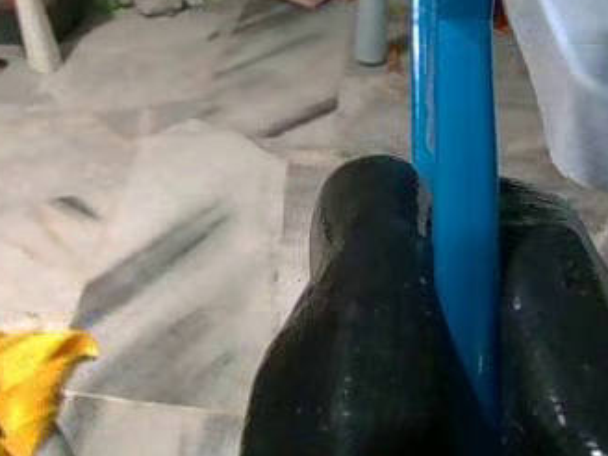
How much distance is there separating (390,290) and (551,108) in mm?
259

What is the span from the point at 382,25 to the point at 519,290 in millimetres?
1779

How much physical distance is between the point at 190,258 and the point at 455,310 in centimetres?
128.1

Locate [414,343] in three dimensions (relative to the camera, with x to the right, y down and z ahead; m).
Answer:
(0.009, 0.010, 0.063)

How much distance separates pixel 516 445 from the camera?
0.061 meters

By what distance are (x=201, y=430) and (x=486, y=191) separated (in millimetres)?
1046

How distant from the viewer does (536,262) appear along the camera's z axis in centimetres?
7.0

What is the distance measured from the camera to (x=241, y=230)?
54.25 inches

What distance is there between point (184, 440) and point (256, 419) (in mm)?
1039

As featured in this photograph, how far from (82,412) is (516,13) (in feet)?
2.978

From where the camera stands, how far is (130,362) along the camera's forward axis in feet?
3.827

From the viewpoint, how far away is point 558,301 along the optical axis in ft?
0.215

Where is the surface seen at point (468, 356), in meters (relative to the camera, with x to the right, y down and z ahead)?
(0.015, 0.011, 0.067)

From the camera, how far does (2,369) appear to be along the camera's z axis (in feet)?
1.250

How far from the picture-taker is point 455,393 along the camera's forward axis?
6.6cm

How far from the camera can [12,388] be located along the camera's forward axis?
0.372m

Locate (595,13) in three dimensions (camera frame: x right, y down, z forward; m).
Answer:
(0.125, -0.091, 0.303)

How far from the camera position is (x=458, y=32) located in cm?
7.1
